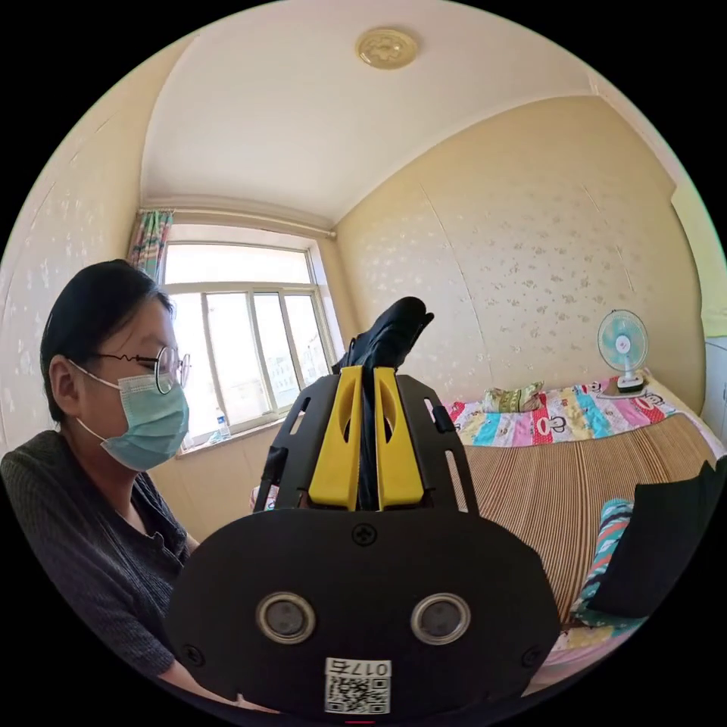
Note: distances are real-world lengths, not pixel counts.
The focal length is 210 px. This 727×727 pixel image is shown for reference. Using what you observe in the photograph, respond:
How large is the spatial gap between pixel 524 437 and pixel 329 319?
8.108 ft

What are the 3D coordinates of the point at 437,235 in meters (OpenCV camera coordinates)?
(0.733, -1.345, 1.808)

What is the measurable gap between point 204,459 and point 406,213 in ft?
10.499

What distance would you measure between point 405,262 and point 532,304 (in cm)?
137.7

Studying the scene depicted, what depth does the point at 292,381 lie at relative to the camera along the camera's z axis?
2.382 meters

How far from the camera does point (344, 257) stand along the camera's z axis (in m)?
2.770

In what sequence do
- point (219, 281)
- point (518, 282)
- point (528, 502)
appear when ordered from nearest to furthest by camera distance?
1. point (528, 502)
2. point (518, 282)
3. point (219, 281)

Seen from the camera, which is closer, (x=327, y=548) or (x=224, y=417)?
(x=327, y=548)

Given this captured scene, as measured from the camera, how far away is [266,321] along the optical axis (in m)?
2.284

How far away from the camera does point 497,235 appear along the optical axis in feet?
4.609

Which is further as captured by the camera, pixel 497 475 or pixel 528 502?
pixel 497 475

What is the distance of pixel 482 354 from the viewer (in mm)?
1756

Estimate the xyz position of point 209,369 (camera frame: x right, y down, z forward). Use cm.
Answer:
(-153.0, -0.6, 178.1)

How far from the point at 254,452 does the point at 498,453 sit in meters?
2.015

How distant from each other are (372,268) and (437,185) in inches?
49.21

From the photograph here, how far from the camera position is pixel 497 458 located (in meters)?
0.956

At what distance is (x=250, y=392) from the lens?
2031 mm

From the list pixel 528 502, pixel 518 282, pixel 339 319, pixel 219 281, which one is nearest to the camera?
pixel 528 502

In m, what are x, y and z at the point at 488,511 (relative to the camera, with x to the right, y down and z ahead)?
(0.497, 0.564, 0.654)

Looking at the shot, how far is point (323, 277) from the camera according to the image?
2.646 metres

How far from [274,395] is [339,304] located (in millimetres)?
1406

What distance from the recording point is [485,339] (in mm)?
1712
